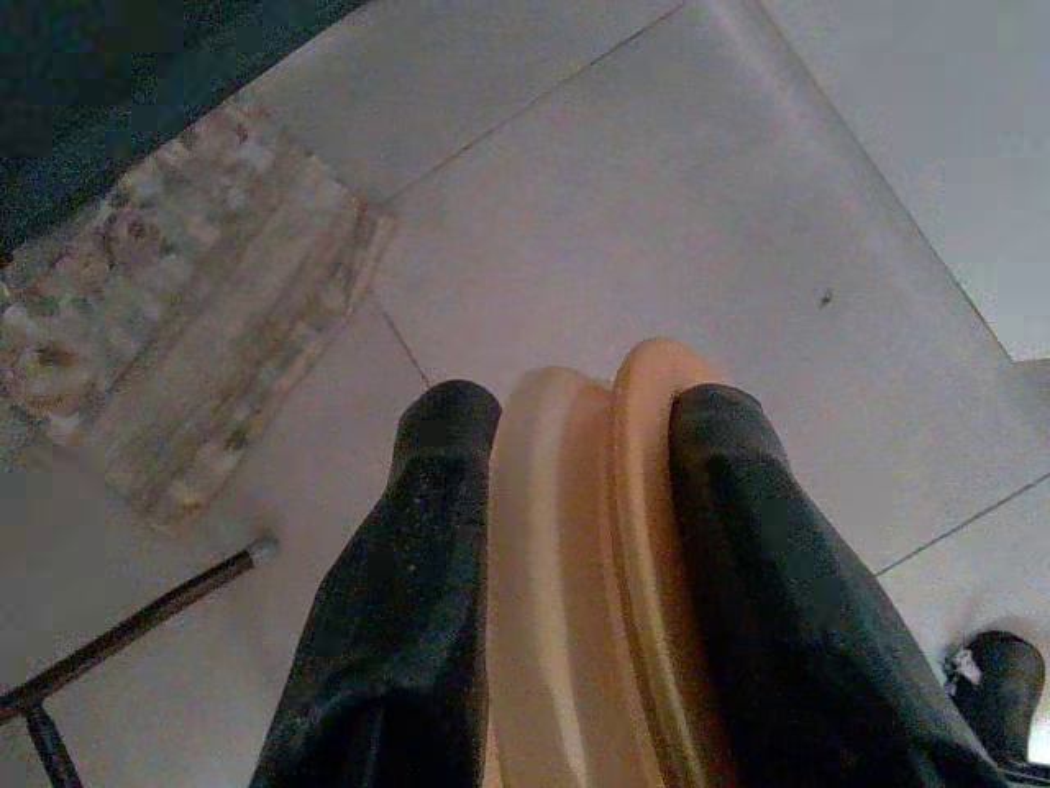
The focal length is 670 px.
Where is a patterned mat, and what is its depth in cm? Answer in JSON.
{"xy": [182, 314], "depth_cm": 72.1}
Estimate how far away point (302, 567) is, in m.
0.705
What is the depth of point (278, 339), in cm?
70.9
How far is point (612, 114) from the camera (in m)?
0.685
